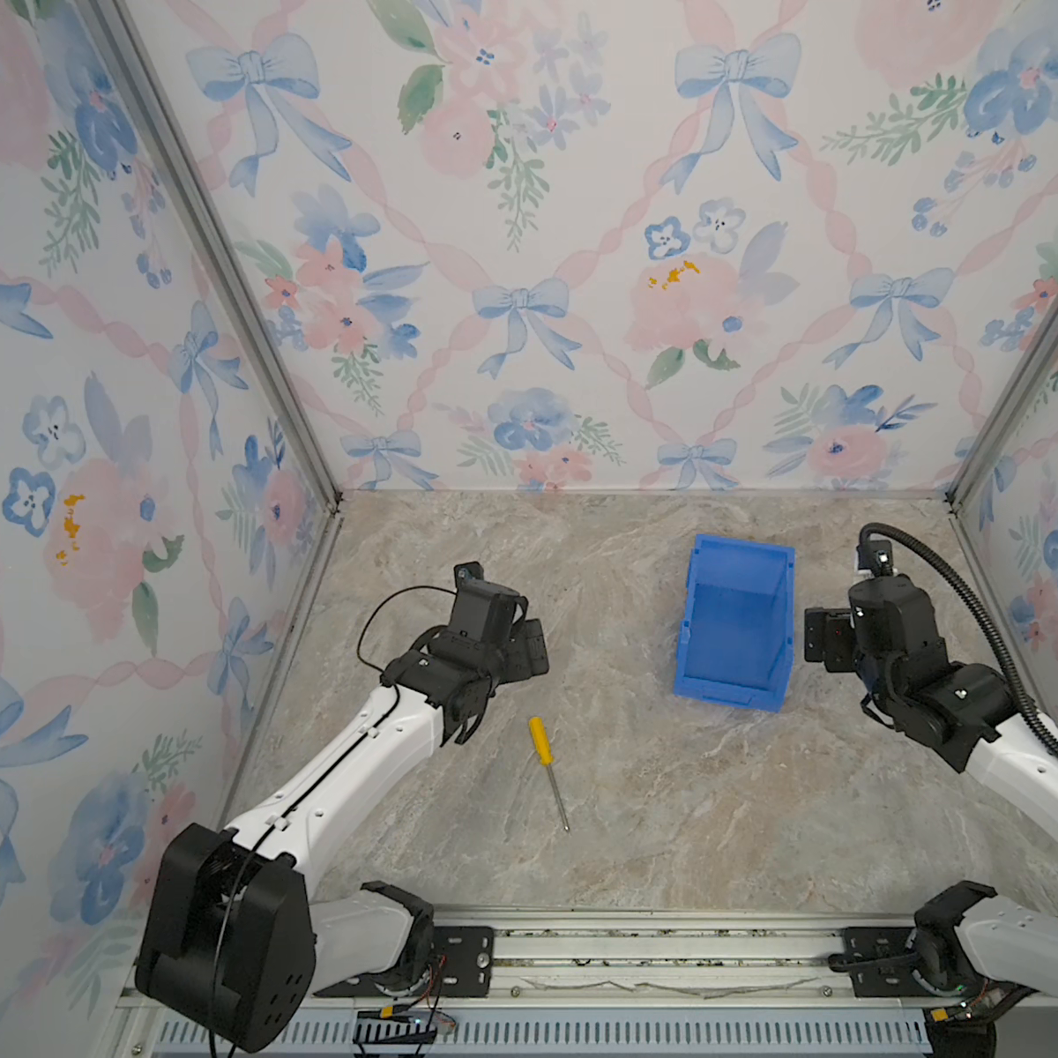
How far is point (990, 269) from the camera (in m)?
0.93
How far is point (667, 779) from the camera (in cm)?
89.2
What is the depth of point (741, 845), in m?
0.84
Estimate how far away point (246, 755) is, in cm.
96.3
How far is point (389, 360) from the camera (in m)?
1.05
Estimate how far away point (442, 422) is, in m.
1.14
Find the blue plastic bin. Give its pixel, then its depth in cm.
(740, 607), 106.4 cm
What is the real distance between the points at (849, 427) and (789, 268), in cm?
32.2
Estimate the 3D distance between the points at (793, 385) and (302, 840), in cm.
95.1
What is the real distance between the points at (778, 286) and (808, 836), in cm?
75.7
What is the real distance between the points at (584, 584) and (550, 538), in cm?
12.4
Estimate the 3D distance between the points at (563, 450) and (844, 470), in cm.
52.2
